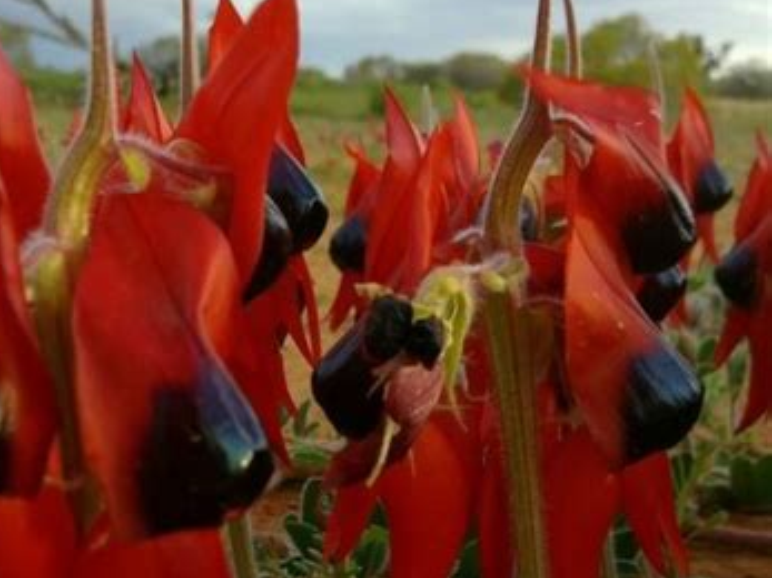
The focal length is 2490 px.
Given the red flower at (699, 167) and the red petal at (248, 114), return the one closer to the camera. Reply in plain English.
It looks like the red petal is nearer.
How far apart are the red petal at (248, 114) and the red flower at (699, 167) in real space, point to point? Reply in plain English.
I'd say 11.3 in.
